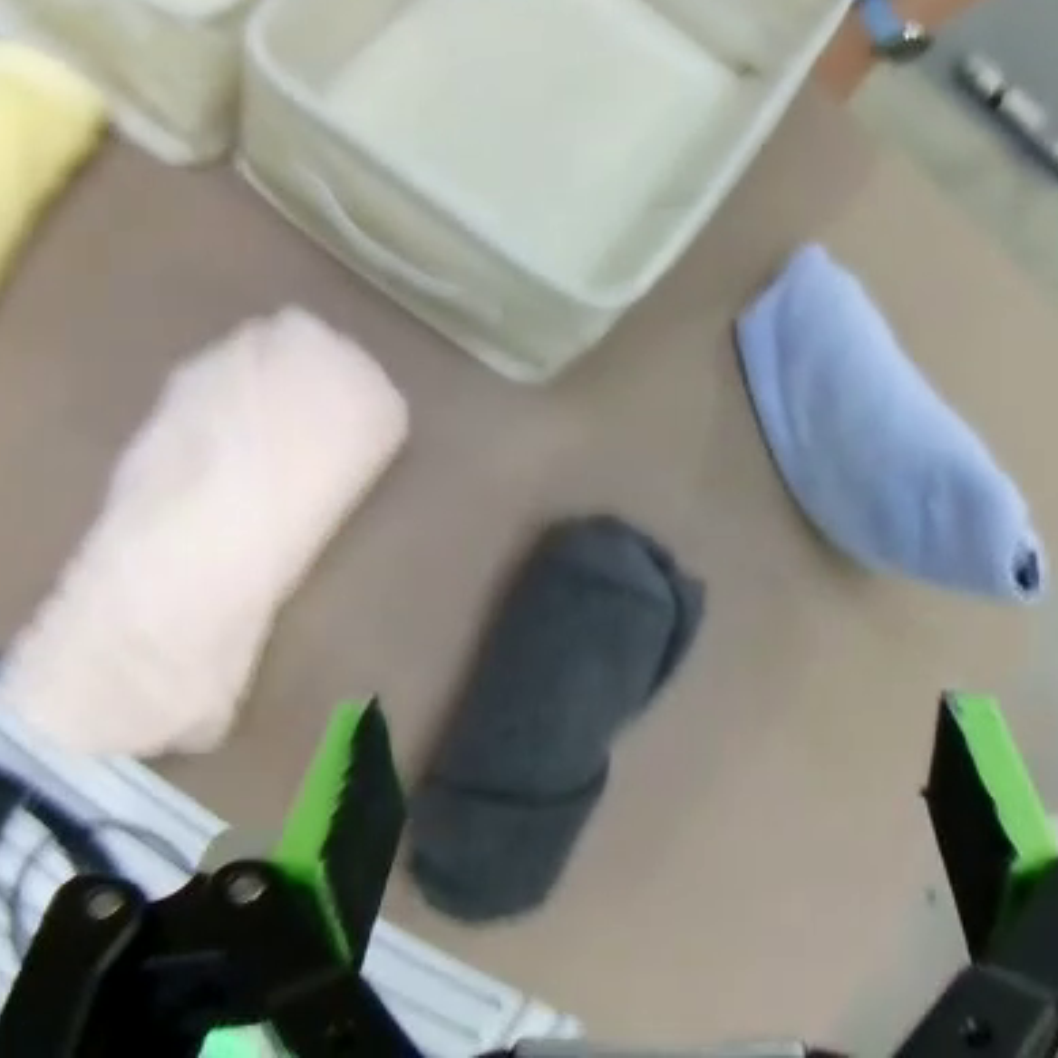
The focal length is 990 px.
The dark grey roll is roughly 81 mm across.
